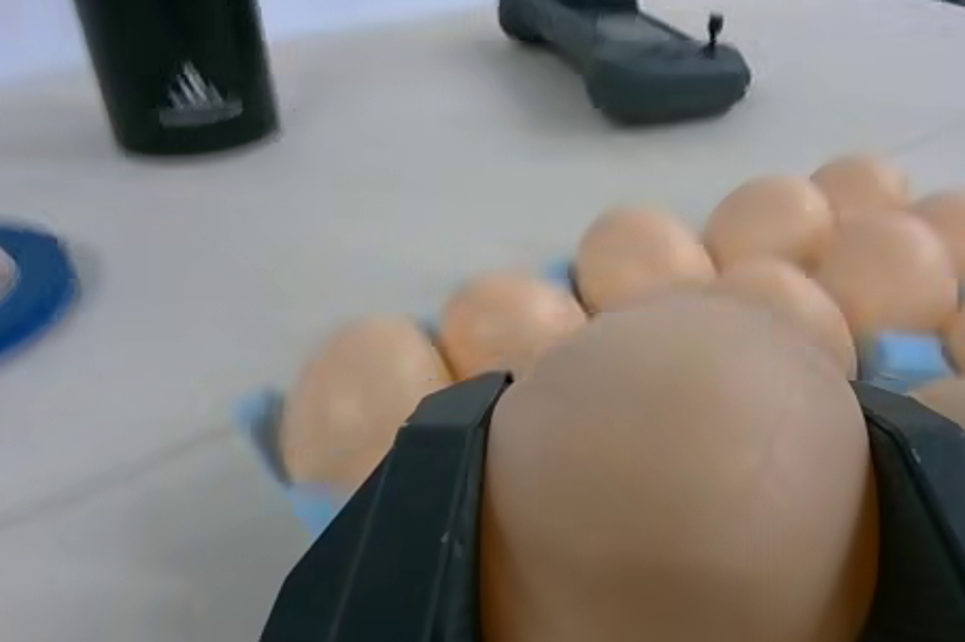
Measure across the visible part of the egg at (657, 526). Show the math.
Real size ~ 3.6 cm
Opposite edges: (481, 526), (876, 526)
Size in pixels = 876 - 481 = 395 px
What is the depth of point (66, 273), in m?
0.306
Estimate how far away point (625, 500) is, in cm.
7.0
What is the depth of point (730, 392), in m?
0.075
